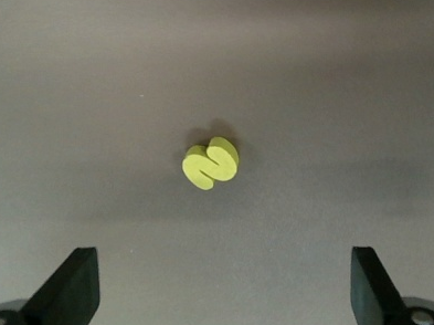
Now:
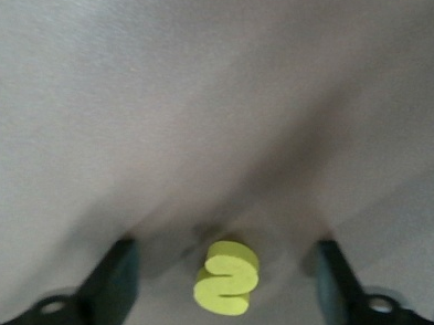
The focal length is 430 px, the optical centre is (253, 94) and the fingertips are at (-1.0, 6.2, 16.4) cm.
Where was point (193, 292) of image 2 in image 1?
[184, 158]
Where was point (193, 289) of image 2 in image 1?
[185, 156]
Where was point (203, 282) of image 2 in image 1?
[196, 156]
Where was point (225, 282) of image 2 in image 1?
[211, 165]
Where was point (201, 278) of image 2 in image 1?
[196, 152]
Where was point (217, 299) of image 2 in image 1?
[196, 171]
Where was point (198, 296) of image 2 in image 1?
[185, 162]
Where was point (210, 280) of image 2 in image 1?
[202, 158]
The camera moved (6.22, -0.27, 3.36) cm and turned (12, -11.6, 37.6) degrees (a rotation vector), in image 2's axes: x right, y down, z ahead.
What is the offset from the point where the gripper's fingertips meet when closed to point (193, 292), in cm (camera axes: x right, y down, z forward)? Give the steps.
Same point in image 1: (184, 158)
Lens distortion: small
With the camera's turn undone = (184, 158) rotated by (-12, 11.6, -37.6) degrees = (351, 251)
Parallax in x = 351 - 193 = 158 px
Pixels from centre = 351 - 253 = 98 px
Depth = (focal length * move right - pixels from centre * move ahead) / parallax = (430 * 6.22 - 98 * 3.36) / 158 = (2674.6 - 329.28) / 158 = 2345.32 / 158 = 14.8 cm
Right of the camera = (x - centre x) * depth / focal length = (193 - 253) * 14.8 / 430 = -2.1 cm
Down from the camera = (y - centre y) * depth / focal length = (292 - 94) * 14.8 / 430 = 6.8 cm
From the fingertips = (right, down, depth) - fingertips = (-2.1, 6.8, 14.8) - (-1.0, 6.2, 16.4) = (-1.1, 0.6, -1.6) cm
Would closing now pinch that exact spot? yes
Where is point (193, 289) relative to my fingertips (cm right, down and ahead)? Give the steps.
Same point in image 1: (185, 156)
Lens distortion: small
With the camera's turn undone = (185, 156) rotated by (-12, 11.6, -37.6) degrees = (350, 248)
Parallax in x = 350 - 193 = 157 px
Pixels from centre = 350 - 253 = 97 px
Depth = (focal length * move right - pixels from centre * move ahead) / parallax = (430 * 6.22 - 97 * 3.36) / 157 = (2674.6 - 325.92) / 157 = 2348.68 / 157 = 15.0 cm
Right of the camera = (x - centre x) * depth / focal length = (193 - 253) * 15.0 / 430 = -2.1 cm
Down from the camera = (y - centre y) * depth / focal length = (289 - 94) * 15.0 / 430 = 6.8 cm
From the fingertips = (right, down, depth) - fingertips = (-2.1, 6.8, 15.0) - (-1.0, 6.2, 16.4) = (-1.1, 0.6, -1.4) cm
Would closing now pinch that exact spot? yes
